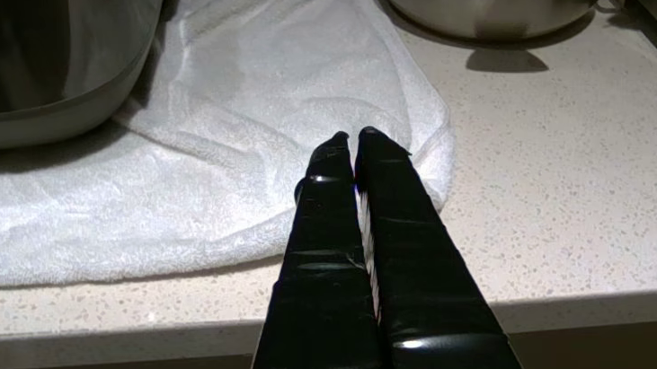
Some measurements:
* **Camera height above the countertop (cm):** 32.5
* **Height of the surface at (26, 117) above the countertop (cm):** 7.0
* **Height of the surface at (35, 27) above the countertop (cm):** 13.2
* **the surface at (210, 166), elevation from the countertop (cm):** 1.5
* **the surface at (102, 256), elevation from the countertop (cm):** 1.8
